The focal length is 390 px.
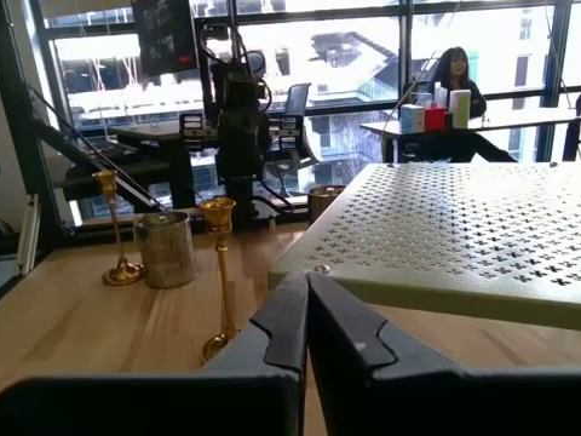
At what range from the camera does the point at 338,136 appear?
3.53 metres

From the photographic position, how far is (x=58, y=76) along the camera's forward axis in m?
3.15

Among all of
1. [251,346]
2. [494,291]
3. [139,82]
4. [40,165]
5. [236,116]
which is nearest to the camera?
[251,346]

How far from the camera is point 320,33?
3359 mm

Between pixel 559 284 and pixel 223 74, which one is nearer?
pixel 559 284

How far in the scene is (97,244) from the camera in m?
0.73

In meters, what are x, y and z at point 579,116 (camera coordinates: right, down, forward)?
(1.824, -0.640, 2.543)

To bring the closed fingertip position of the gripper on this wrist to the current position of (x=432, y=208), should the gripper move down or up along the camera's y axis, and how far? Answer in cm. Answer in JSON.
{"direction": "up", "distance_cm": 2.6}

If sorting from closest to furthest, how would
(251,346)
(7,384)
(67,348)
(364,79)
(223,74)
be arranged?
(251,346), (7,384), (67,348), (223,74), (364,79)

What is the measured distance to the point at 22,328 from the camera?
463mm

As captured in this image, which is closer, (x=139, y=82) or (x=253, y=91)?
(x=253, y=91)

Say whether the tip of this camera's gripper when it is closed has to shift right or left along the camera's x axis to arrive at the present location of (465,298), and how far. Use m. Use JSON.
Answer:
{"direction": "right", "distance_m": 0.079}

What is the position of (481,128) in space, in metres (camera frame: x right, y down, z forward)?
(1.151, -0.538, 2.416)

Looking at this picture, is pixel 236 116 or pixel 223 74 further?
pixel 223 74

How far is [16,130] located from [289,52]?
10.019 feet

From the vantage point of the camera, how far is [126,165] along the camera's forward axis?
1.19 meters

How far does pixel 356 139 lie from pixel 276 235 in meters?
2.98

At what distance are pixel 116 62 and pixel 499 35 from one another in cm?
330.2

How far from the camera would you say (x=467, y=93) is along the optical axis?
2375 mm

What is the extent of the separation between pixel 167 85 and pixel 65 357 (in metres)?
3.17

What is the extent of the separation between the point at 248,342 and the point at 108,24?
369.5cm

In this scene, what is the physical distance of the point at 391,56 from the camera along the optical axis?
3443 millimetres

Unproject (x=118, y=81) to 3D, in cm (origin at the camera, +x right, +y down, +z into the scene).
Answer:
(-143.5, -113.2, 318.7)

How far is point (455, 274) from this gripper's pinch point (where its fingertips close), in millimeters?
133

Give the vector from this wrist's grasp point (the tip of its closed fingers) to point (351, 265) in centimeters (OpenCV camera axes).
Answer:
(3.0, 0.9, 12.2)

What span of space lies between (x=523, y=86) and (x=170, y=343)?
4134mm

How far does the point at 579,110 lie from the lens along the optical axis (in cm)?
268.1
